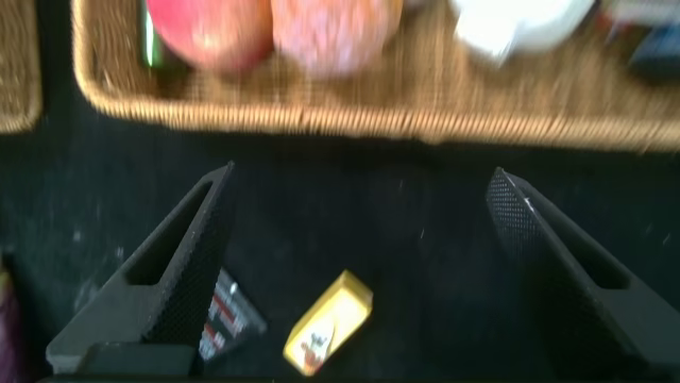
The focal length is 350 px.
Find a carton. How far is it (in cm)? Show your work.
Position in the image: (327, 321)
Endpoints: (292, 364), (363, 285)
Apparent span = √((363 − 292)² + (364 − 285)²) = 106 px
Physical span ≈ 7.1 cm
Distance from the camera = focal length × physical span / apparent span = 350 × 7.1 / 106 = 23.4 cm
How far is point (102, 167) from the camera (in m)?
0.27
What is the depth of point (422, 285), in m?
0.25
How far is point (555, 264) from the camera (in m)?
0.09
